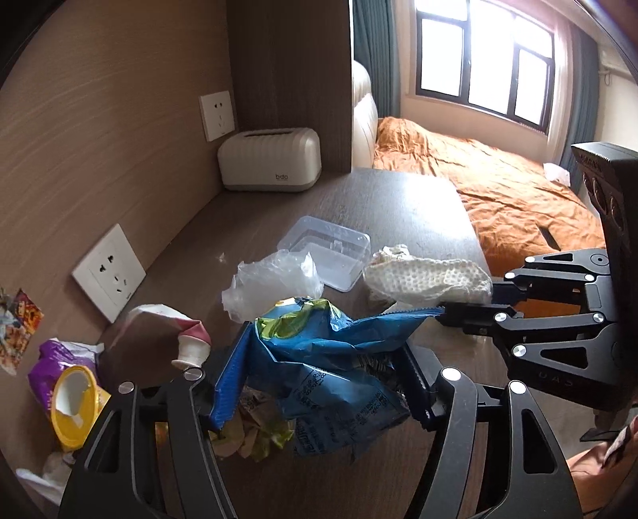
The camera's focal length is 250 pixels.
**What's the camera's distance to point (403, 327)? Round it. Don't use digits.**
nine centimetres

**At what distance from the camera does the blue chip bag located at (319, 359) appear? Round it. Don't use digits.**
nine centimetres

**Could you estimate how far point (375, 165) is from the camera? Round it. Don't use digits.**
ninety-eight centimetres

